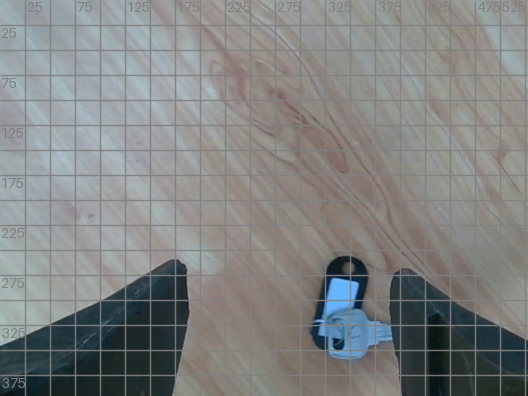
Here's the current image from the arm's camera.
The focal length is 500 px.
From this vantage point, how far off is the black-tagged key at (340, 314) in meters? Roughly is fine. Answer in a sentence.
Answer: From where the picture was taken, the black-tagged key at (340, 314) is about 0.25 metres away.
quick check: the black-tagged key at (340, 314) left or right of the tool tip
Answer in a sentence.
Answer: To line up with the black-tagged key at (340, 314), the gripper must shift right.
